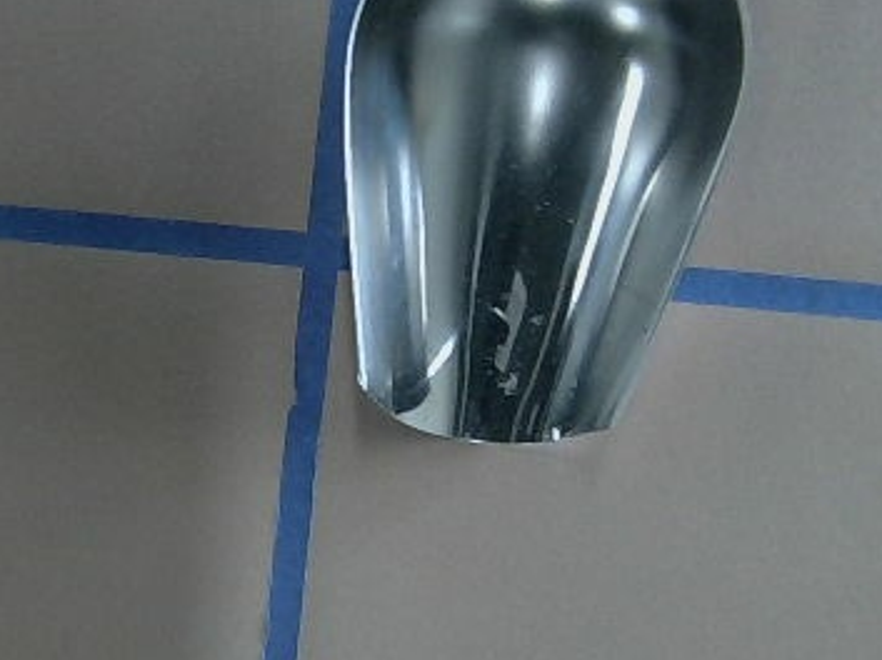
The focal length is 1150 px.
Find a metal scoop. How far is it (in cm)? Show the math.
Position in the image: (543, 58)
Edges: (346, 113), (730, 113)
Apparent size = 730 - 346 = 384 px
Real size ≈ 9.5 cm
Distance = focal length × real size / apparent size = 1150 × 9.5 / 384 = 28.5 cm
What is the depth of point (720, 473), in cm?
32.6
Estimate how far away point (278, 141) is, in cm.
33.0
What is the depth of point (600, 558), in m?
0.330
